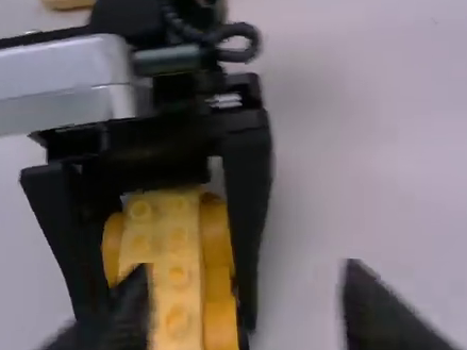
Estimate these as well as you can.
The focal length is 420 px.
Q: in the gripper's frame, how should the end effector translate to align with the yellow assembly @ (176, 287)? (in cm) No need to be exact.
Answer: left: 3 centimeters; down: 5 centimeters
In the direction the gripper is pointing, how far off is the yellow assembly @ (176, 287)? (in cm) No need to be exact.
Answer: 4 centimeters
